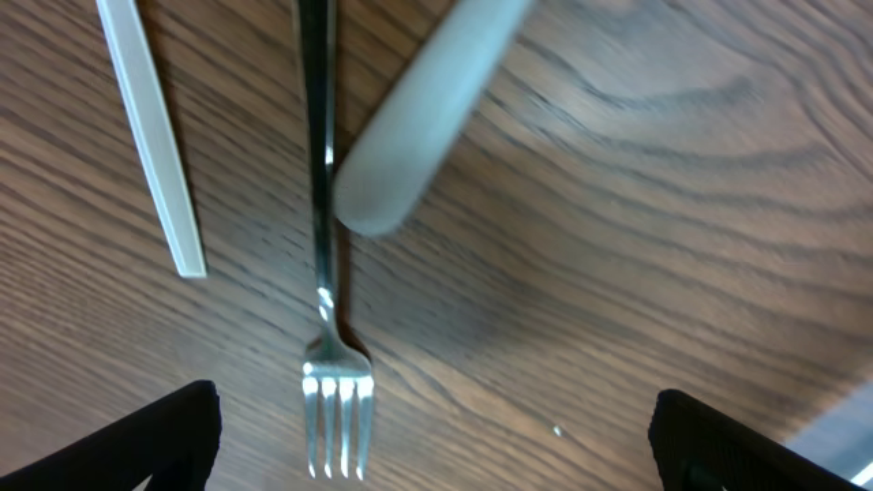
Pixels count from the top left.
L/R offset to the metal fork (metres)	0.034 to the left
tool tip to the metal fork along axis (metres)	0.049
